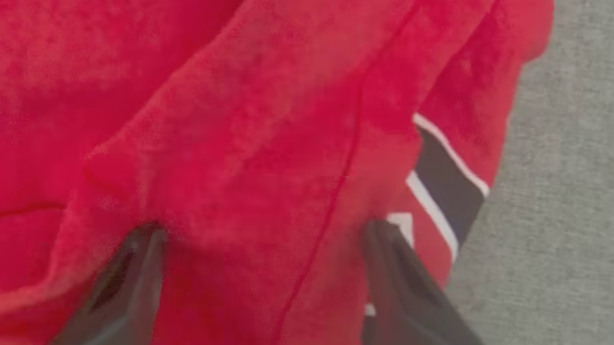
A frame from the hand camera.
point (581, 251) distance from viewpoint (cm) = 14.6
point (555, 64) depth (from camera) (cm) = 15.0
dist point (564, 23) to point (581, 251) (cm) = 6.7
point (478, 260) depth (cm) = 14.4
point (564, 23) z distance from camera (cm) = 15.1
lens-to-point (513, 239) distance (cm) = 14.5
